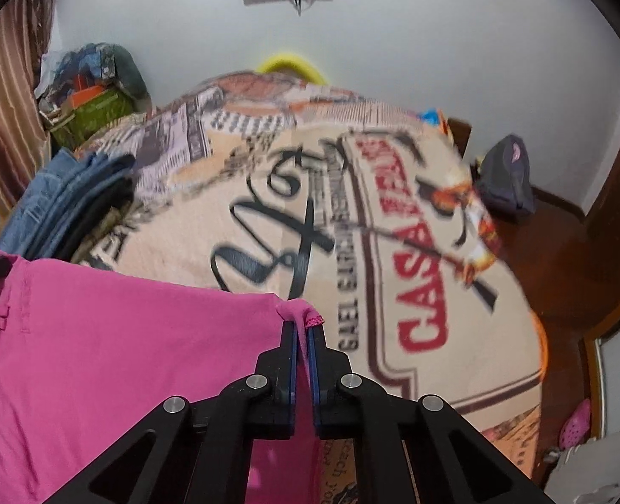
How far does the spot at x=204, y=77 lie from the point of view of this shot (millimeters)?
1104 mm
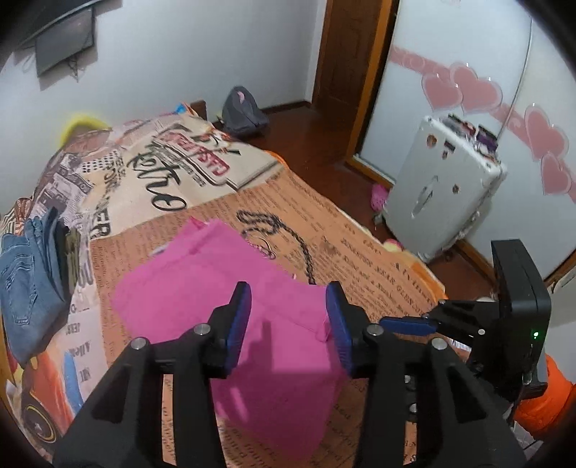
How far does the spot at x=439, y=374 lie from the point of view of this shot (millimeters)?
46 mm
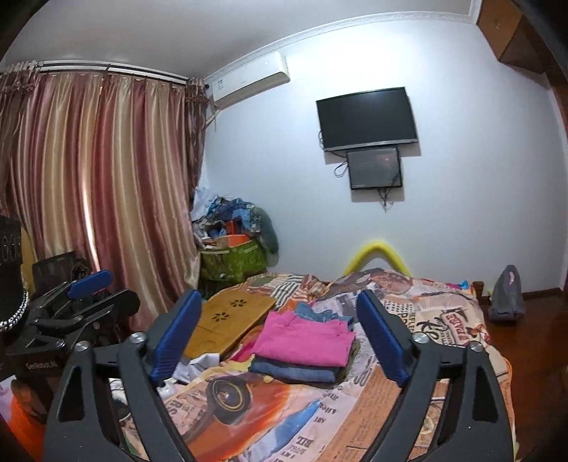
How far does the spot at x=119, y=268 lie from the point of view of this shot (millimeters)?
1301 mm
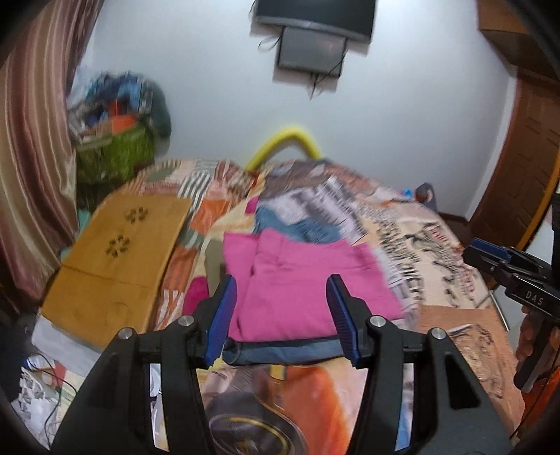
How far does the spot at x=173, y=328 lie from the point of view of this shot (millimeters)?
66 mm
